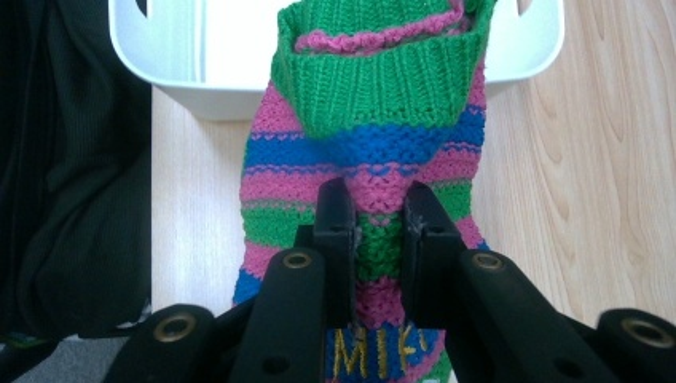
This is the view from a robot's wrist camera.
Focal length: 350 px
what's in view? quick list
A striped knitted item, a white plastic bin, a wood-look table, some black fabric and the black gripper fingers.
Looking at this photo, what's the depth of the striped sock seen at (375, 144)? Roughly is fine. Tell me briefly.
That's 9 cm.
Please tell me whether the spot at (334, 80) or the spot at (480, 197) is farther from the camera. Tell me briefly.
the spot at (480, 197)
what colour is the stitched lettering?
Yellow-gold
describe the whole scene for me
A knitted item with green, pink and blue stripes lies over the edge of a white plastic bin and a pale wood-look surface. Two black gripper fingers reach in from the bottom over the knit, which has lettering stitched near its lower end. Dark ribbed fabric is visible on the left.
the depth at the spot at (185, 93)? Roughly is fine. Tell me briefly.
Estimated at 21 cm.
